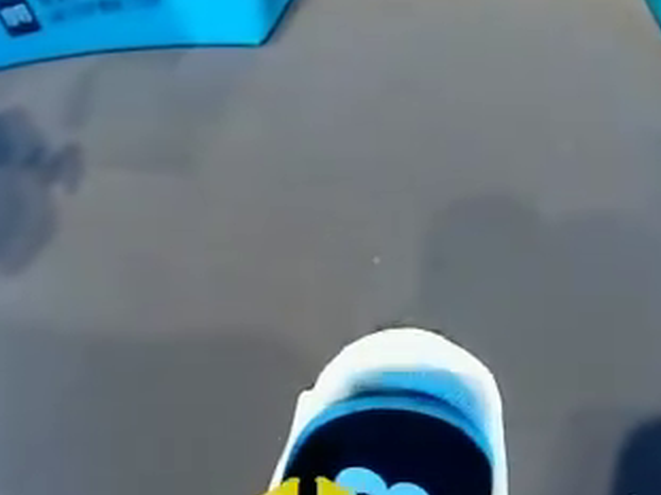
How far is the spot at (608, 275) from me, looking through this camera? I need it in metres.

Roughly 0.233m

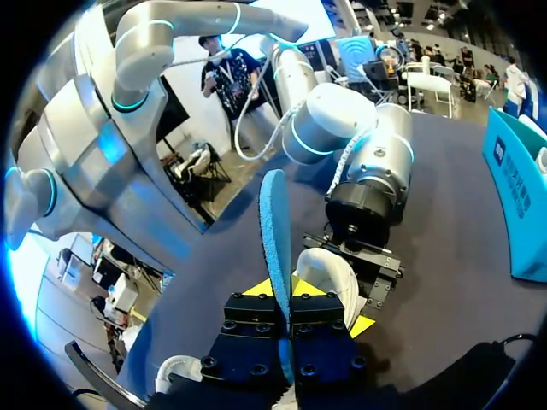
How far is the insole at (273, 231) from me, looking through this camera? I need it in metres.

Roughly 0.083m

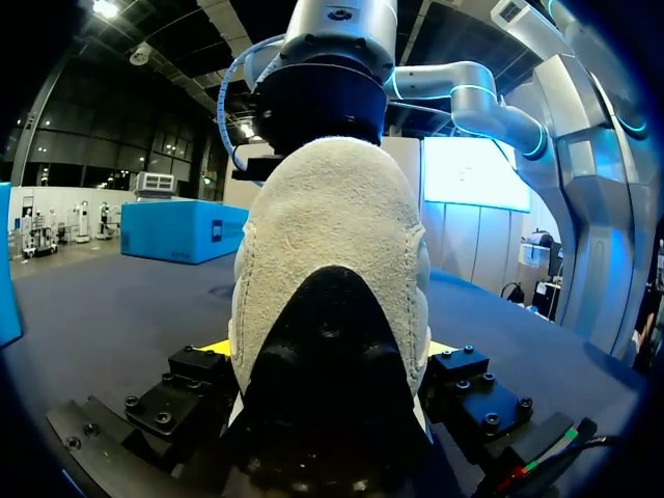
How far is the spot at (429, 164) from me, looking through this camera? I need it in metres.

Roughly 1.810m

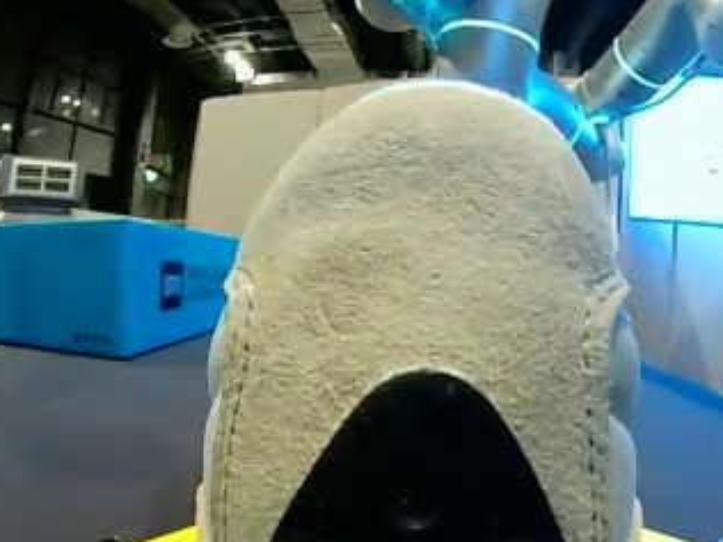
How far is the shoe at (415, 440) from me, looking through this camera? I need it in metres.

Roughly 0.056m

